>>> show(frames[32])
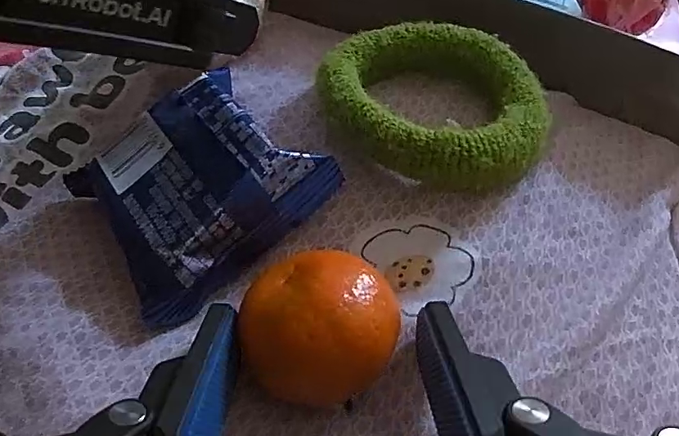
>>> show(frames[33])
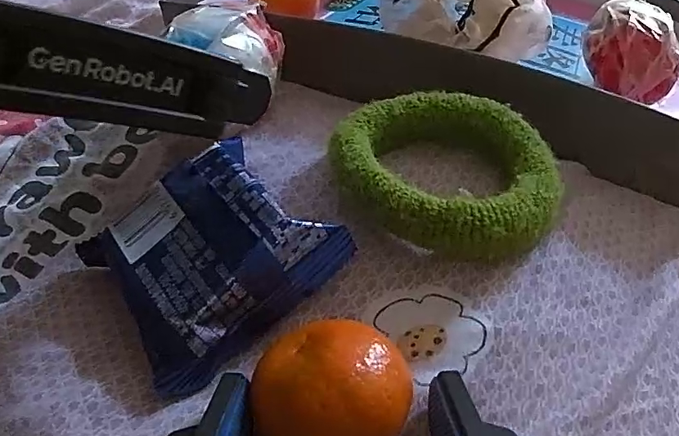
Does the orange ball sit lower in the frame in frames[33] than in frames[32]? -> Yes.
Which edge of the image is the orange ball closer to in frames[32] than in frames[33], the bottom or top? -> Top.
